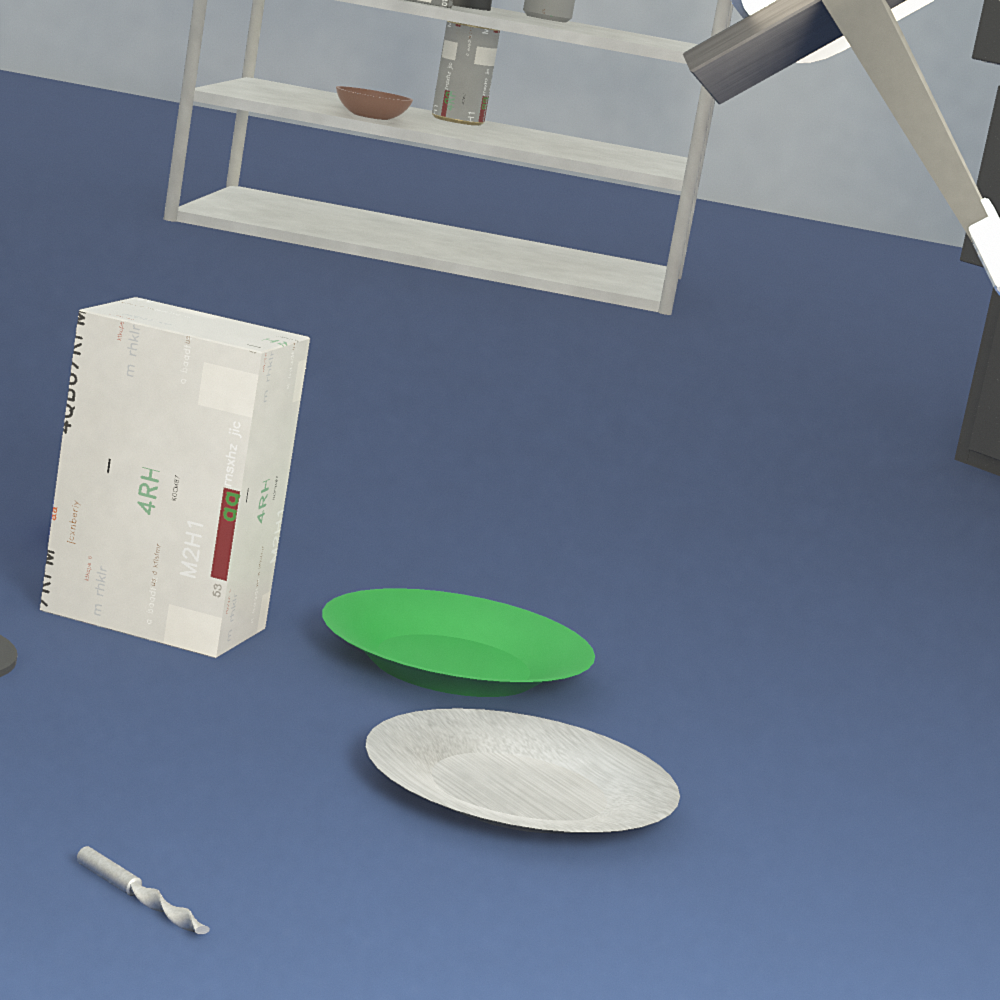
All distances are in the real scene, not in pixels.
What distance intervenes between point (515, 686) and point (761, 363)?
4.136 feet

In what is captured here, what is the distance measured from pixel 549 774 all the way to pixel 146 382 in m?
0.29

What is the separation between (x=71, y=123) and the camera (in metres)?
3.47

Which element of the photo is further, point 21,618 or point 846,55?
point 846,55

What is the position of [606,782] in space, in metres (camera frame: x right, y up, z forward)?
(0.052, -0.137, 1.125)

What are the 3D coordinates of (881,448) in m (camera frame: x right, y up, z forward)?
(0.344, 0.046, 2.099)

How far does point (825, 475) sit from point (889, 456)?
5.85 inches

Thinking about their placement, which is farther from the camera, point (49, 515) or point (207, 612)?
point (49, 515)

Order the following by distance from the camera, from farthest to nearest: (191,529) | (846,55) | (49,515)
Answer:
(846,55) → (49,515) → (191,529)

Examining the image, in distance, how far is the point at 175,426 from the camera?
120.4cm

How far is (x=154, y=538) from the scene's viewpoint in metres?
1.22

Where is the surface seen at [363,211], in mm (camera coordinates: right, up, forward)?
(-175, 369, 2975)

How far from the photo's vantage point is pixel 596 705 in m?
1.25

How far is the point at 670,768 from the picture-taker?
1.18m

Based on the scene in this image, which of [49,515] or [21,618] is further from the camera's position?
[49,515]

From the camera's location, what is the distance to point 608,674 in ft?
4.30

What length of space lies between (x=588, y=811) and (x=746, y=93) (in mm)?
3000

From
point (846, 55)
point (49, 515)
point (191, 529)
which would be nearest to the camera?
point (191, 529)

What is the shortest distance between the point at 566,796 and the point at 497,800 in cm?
3.9

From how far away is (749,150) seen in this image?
3967 mm

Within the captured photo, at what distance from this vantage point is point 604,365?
2.27 meters

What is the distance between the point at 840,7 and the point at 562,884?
55.5 centimetres

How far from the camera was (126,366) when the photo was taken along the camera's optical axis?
3.958 ft
